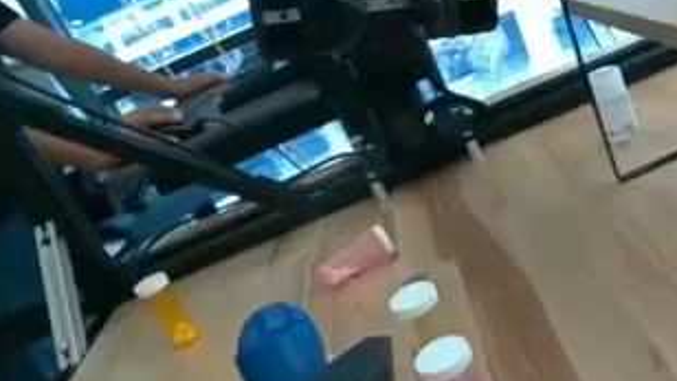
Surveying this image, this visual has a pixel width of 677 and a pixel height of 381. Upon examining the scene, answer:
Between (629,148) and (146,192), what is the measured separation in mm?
555

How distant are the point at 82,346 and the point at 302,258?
0.23 meters

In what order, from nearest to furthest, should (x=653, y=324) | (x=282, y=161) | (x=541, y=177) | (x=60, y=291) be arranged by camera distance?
(x=653, y=324) < (x=541, y=177) < (x=60, y=291) < (x=282, y=161)

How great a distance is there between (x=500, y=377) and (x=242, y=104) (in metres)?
0.88

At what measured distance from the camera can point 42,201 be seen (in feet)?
2.52

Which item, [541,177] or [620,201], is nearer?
[620,201]

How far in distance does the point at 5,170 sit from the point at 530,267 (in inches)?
20.75

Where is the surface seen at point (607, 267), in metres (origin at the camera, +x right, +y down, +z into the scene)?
(0.171, 0.048, 0.429)

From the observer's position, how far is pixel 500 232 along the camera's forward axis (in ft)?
1.79

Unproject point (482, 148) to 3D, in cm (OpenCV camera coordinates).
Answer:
(15.2, -4.4, 73.9)

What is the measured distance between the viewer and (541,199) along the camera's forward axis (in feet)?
1.85

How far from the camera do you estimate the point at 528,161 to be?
0.65 metres

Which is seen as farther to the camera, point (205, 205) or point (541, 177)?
point (205, 205)

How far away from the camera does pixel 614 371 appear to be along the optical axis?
1.121ft

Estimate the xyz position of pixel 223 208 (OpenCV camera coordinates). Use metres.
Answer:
(-0.127, 0.022, 0.866)

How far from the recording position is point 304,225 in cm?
77.1

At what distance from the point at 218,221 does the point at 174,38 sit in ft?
10.15

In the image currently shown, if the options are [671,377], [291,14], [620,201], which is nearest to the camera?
[671,377]

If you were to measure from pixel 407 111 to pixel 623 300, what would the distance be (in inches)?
15.19

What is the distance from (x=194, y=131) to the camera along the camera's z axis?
114.5 cm

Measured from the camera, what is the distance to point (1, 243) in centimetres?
89.5

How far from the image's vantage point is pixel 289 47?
1.798 feet
